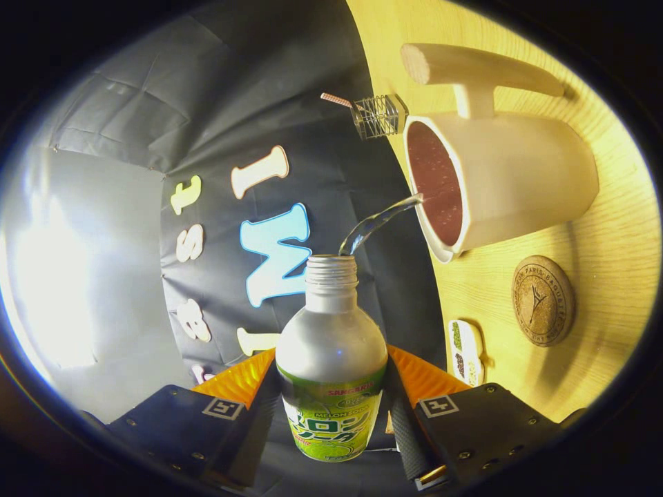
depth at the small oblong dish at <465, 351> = 28.3 cm
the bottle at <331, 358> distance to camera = 9.4 cm
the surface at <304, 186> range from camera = 75.0 cm
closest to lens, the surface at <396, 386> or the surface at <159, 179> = The surface at <396, 386>
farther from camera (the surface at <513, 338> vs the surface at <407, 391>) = The surface at <513, 338>
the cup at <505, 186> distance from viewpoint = 6.9 cm
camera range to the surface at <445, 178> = 12.7 cm
